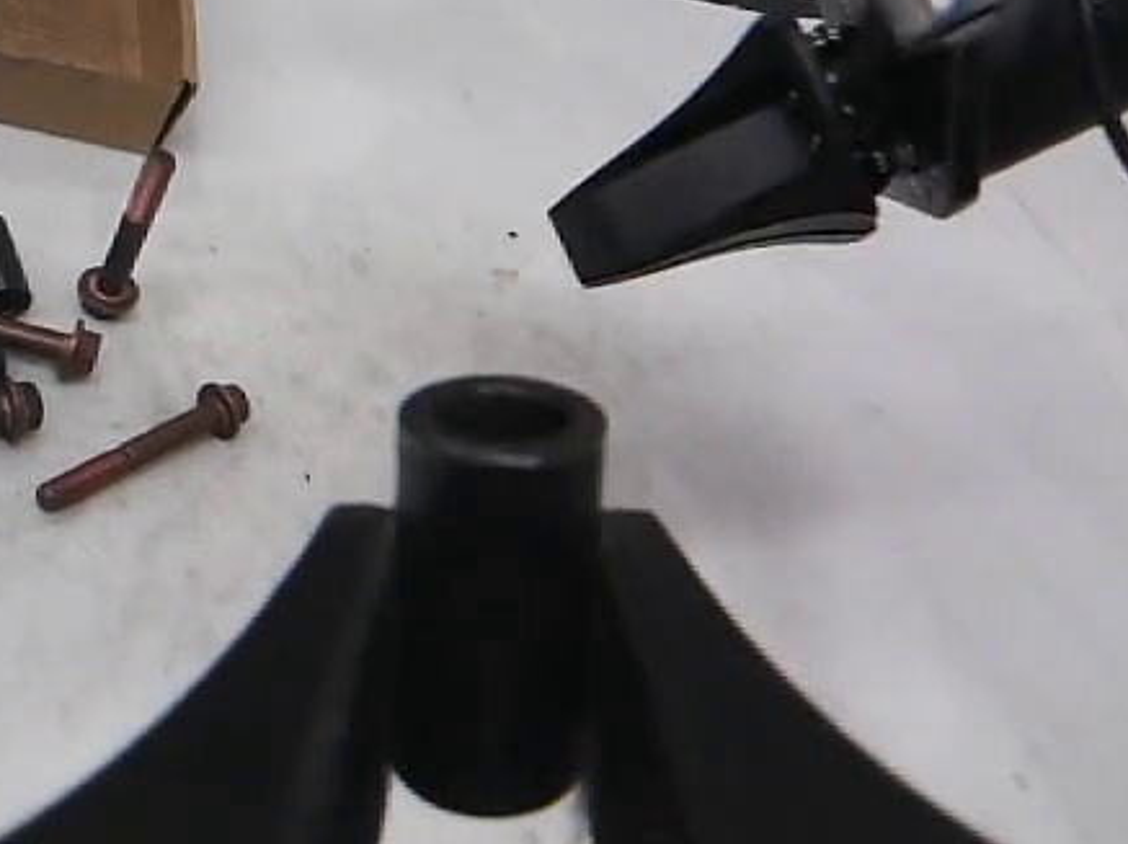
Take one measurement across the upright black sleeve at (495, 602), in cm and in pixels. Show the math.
True span ~ 3.7 cm
Opposite edges: (488, 817), (503, 378)
Span in the image = sqrt((503 - 488)**2 + (817 - 378)**2) = 439 px
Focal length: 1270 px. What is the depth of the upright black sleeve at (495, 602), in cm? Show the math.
Depth = focal length * true span / span in the image = 1270 * 3.7 / 439 = 10.7 cm
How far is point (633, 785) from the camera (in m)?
0.090
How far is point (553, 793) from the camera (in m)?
0.110
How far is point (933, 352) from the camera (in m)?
0.698
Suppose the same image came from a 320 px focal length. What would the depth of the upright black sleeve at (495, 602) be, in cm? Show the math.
Depth = focal length * true span / span in the image = 320 * 3.7 / 439 = 2.7 cm
